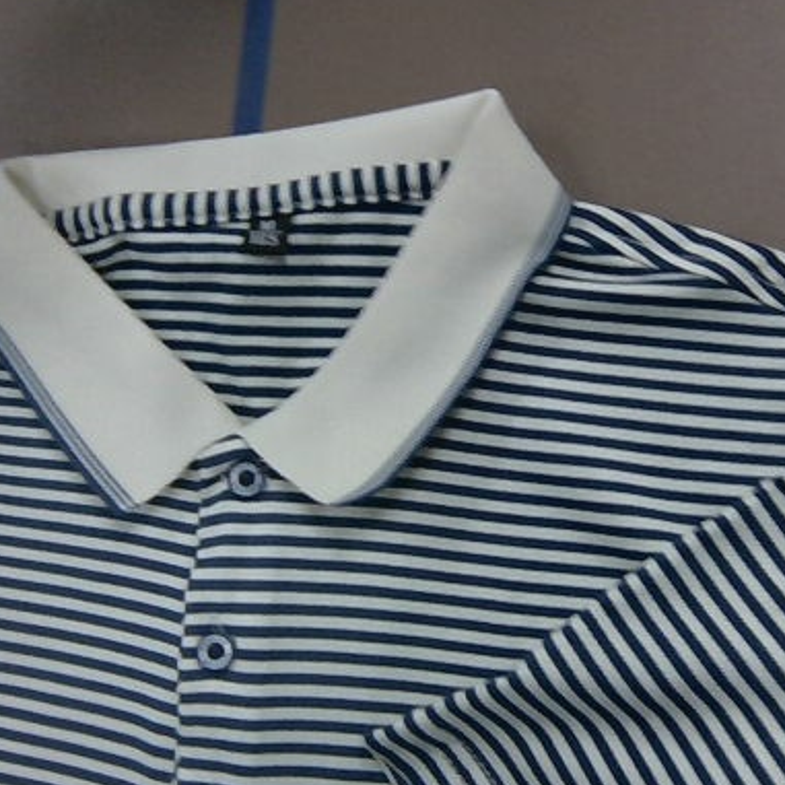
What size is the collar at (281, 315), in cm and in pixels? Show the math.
Actual size ≈ 16.5 cm
Edge pixels: (4, 356), (522, 281)
Apparent size = √((522 − 4)² + (356 − 281)²) = 523 px
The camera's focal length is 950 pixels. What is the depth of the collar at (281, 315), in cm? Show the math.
Distance = focal length × actual size / apparent size = 950 × 16.5 / 523 = 30.0 cm
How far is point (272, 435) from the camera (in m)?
0.282
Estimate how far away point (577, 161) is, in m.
0.289
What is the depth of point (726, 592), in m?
0.253
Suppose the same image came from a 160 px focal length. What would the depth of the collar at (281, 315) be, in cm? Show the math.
Distance = focal length × actual size / apparent size = 160 × 16.5 / 523 = 5.0 cm
